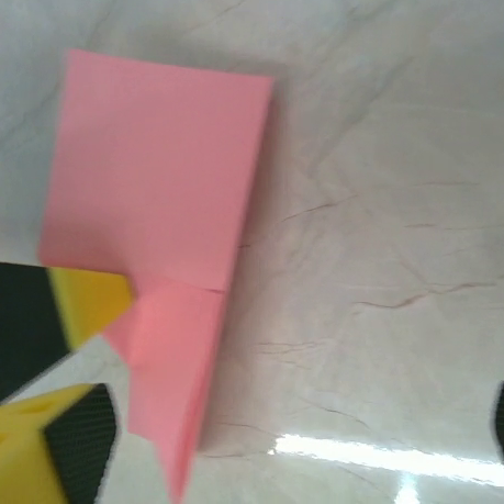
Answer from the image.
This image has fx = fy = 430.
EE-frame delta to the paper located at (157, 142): 6.7 cm left, 2.6 cm up, 13.1 cm forward.
